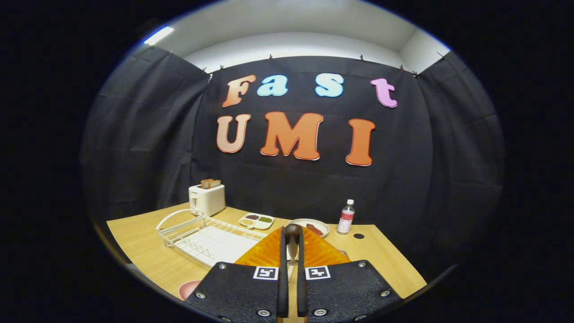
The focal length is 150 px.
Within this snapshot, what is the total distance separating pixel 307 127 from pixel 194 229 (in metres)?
0.79

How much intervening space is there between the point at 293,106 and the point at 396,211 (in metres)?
0.94

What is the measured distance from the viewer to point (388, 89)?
26.45 inches

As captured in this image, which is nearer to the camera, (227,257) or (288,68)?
(227,257)

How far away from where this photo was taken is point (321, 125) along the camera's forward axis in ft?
2.52

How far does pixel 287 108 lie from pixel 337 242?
2.747ft

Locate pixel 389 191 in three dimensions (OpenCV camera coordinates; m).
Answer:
(0.547, 0.157, 0.684)

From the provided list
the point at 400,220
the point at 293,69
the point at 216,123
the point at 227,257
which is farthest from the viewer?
the point at 216,123

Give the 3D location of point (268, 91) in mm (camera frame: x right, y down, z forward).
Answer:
(-154, -579, 845)

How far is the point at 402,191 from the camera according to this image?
0.66 metres

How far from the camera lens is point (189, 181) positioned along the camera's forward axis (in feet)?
2.98

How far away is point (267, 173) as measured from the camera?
83.5 centimetres

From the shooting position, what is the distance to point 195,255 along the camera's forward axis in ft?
0.94

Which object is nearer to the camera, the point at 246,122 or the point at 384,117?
the point at 384,117

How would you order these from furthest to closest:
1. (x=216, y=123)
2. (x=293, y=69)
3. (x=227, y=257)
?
(x=216, y=123)
(x=293, y=69)
(x=227, y=257)

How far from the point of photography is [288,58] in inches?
32.27

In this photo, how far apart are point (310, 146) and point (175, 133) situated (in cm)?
96.2

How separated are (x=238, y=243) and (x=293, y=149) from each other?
1.956ft

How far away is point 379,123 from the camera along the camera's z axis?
0.70 m

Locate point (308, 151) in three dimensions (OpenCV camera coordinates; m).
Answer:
(0.093, -0.096, 0.784)

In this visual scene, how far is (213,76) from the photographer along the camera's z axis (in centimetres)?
96.7

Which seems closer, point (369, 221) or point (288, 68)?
point (369, 221)

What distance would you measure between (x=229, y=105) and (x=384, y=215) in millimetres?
1314
